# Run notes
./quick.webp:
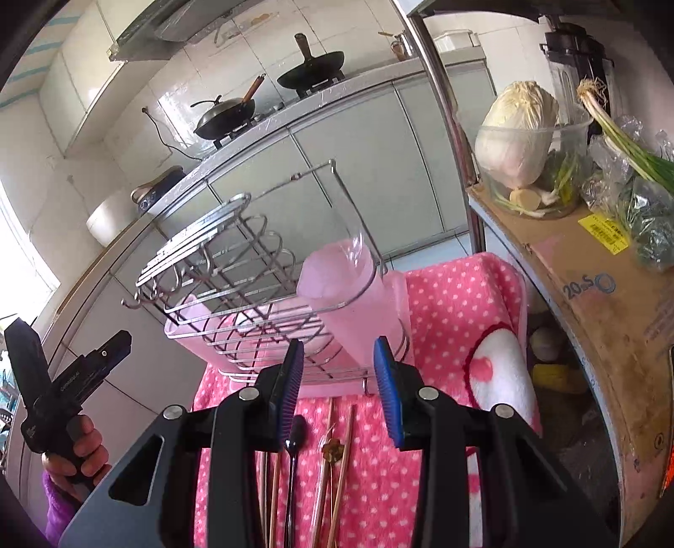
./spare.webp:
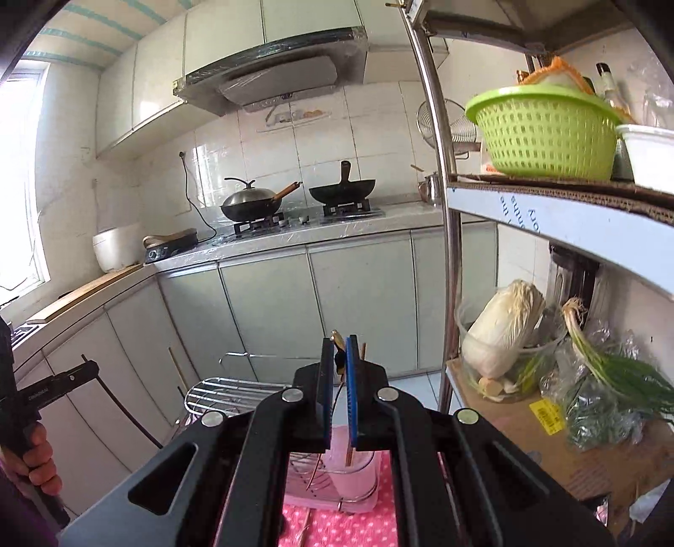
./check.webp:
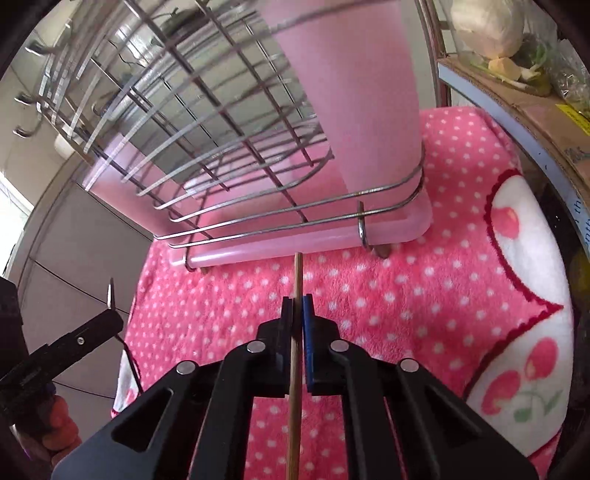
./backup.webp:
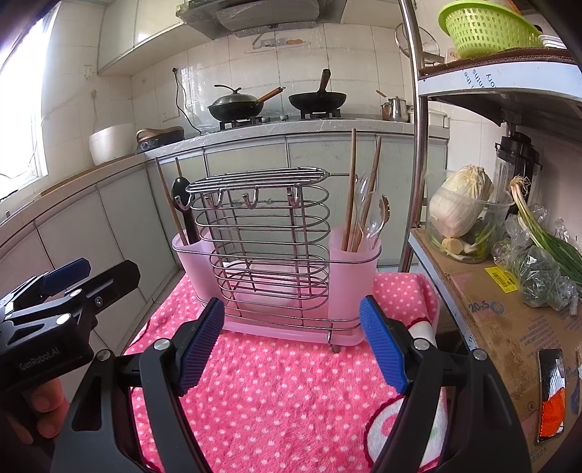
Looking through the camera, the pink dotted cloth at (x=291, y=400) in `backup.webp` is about 22.9 cm away.
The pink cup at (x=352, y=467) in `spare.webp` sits 22.4 cm from the camera.
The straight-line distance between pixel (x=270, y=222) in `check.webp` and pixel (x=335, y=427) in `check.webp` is 16.0 cm.
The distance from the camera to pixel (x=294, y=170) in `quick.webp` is 88.3 cm.
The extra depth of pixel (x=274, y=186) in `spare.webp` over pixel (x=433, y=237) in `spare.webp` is 50.0 cm.
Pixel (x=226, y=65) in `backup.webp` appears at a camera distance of 115.4 cm.
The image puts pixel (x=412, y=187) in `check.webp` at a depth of 12.3 cm.
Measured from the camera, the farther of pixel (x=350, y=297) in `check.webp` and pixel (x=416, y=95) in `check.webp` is pixel (x=350, y=297) in `check.webp`.
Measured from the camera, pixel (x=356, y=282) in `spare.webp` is 100.5 cm away.
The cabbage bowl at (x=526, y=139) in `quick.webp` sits 23.8 cm from the camera.
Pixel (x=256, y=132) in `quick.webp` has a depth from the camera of 77.1 cm.
